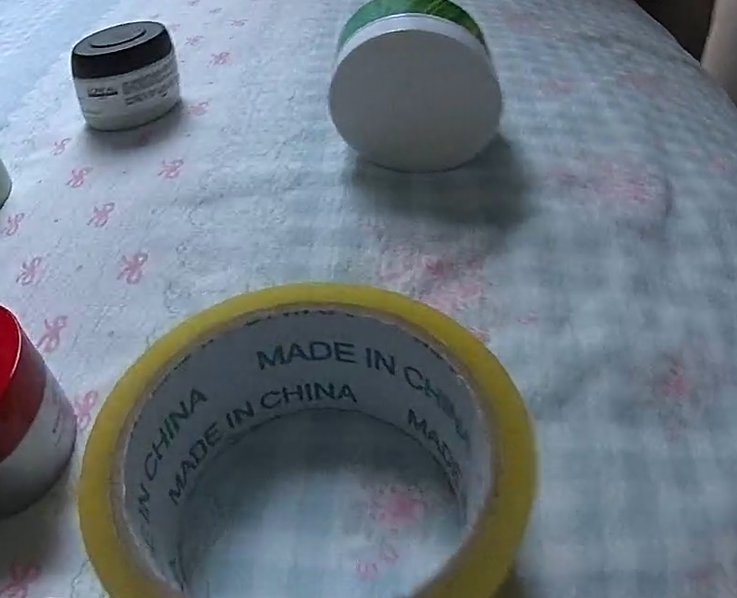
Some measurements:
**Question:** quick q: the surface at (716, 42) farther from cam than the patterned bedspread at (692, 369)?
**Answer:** Yes

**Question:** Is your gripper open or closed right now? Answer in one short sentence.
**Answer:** I can't tell, because my gripper isn't clearly visible in this view.

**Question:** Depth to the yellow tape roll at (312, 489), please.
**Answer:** Roughly 5.3 inches

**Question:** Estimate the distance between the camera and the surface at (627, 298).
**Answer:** Roughly 7.3 inches

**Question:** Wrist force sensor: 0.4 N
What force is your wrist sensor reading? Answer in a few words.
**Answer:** 0.4 N

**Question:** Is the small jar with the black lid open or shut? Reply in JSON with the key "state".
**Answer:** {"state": "shut"}

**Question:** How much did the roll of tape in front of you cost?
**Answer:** Can't tell from the photo.

